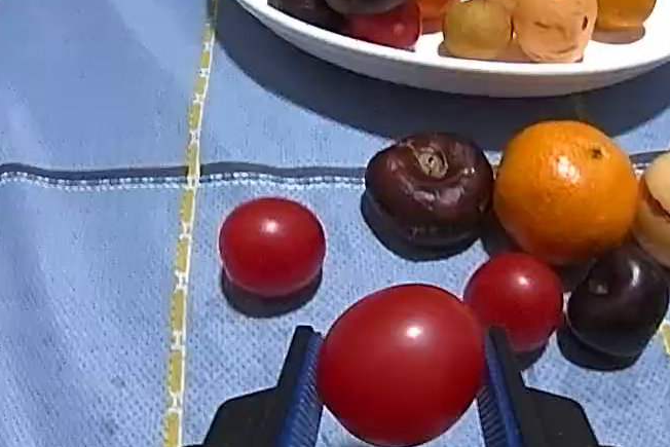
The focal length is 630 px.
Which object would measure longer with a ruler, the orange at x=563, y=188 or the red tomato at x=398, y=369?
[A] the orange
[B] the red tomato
[A]
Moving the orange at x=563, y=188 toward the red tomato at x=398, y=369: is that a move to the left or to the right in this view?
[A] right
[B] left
[B]
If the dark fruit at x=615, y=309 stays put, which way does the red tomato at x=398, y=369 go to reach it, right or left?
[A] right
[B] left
[A]
